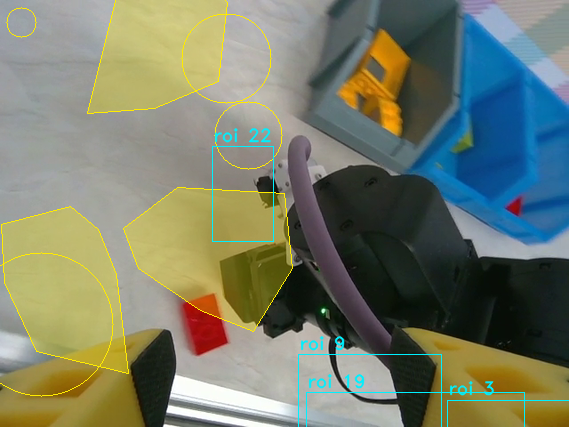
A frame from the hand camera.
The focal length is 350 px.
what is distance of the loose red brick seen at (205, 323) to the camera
The distance between the lens and the loose red brick seen at (205, 323) is 0.310 meters.

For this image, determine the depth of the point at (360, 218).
The camera is separated from the point at (360, 218) by 0.145 meters.

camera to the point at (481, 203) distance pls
The range from the camera to the point at (481, 203) is 0.503 meters.

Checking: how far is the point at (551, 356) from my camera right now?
The point at (551, 356) appears at a camera distance of 0.136 meters.

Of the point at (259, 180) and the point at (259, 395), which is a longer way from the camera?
Checking the point at (259, 180) against the point at (259, 395), the farther from the camera turns out to be the point at (259, 395).

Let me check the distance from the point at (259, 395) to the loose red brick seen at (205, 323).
The direct distance between the point at (259, 395) and the loose red brick seen at (205, 323) works out to 0.099 meters.

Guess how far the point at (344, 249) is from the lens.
In camera coordinates, the point at (344, 249) has a depth of 0.143 meters.

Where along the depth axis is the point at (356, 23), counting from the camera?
The depth of the point at (356, 23) is 0.400 meters.

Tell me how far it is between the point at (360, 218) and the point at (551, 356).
The actual distance between the point at (360, 218) and the point at (551, 356) is close to 0.092 meters.

